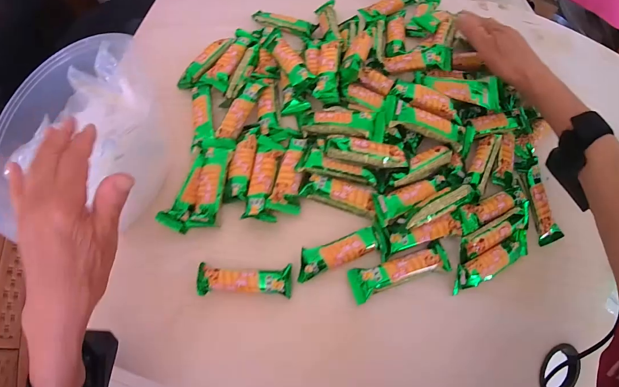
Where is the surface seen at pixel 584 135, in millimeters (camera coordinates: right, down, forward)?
(231, -55, 226)

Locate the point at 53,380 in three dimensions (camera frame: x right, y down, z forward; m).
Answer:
(-0.180, 0.128, 0.172)

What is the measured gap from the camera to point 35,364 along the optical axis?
171mm

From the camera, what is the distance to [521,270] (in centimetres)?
30.2

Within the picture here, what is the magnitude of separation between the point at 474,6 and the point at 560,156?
28.7 centimetres

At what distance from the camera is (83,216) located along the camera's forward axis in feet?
0.634

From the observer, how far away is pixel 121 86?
13.41 inches

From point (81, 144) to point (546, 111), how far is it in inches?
14.90

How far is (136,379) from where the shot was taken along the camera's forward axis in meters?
0.317

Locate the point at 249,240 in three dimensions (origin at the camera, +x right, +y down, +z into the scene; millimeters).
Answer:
(-57, 44, 327)

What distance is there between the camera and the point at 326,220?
33.3 cm

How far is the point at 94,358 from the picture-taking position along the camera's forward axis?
230mm

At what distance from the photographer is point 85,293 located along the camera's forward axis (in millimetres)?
187

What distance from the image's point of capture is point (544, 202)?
31.5 centimetres
